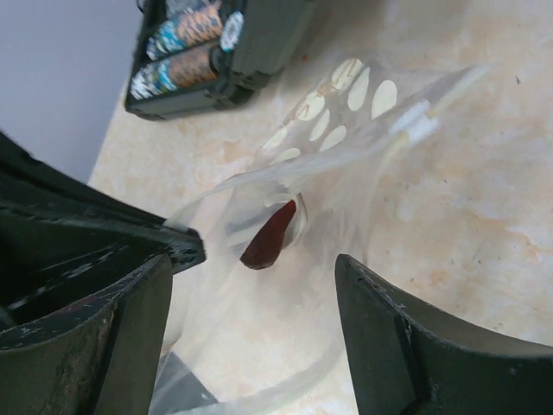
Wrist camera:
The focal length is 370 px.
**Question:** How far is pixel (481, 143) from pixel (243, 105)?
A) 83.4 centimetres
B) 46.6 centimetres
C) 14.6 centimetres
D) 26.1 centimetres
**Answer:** D)

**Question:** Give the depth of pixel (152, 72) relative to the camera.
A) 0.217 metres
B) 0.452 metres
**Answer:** B)

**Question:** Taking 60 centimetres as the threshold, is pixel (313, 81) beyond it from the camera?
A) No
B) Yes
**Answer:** A)

